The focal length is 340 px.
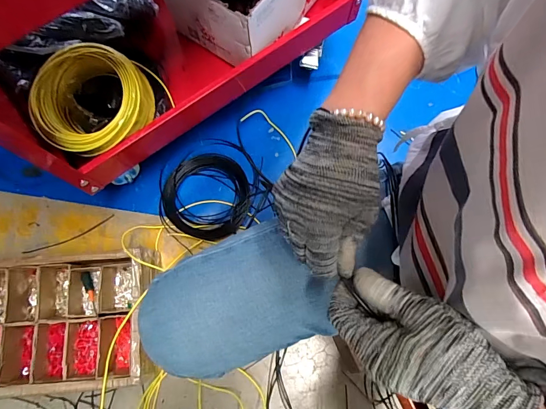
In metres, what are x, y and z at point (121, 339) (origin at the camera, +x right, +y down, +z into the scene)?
(-0.304, 0.271, 0.675)

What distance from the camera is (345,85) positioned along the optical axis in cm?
27.2

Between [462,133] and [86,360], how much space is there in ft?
2.350

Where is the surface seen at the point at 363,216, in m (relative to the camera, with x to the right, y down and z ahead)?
(0.069, 0.010, 0.260)

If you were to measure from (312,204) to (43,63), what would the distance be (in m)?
0.635

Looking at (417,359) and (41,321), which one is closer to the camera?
(417,359)

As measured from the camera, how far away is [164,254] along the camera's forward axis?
763 millimetres

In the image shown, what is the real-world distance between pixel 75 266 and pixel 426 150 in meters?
0.650

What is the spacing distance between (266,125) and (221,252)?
56.1 centimetres

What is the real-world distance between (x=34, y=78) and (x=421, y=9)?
2.145 ft

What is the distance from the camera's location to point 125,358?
0.669 meters

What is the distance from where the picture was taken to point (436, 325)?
21.7cm

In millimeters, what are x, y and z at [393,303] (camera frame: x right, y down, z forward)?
(85, 69, 236)

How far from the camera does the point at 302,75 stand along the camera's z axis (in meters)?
0.835

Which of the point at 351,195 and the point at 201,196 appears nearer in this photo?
the point at 351,195

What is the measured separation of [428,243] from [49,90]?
2.227 feet

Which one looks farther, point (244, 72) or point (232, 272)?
point (244, 72)

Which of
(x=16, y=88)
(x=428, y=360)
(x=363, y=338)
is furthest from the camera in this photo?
(x=16, y=88)

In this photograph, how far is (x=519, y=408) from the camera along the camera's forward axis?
0.195 metres

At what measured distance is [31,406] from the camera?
26.86 inches

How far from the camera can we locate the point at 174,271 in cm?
33.0

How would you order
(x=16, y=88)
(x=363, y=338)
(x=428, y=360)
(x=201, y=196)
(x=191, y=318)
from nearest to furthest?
(x=428, y=360) < (x=363, y=338) < (x=191, y=318) < (x=16, y=88) < (x=201, y=196)

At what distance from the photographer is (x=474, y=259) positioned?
0.211 m
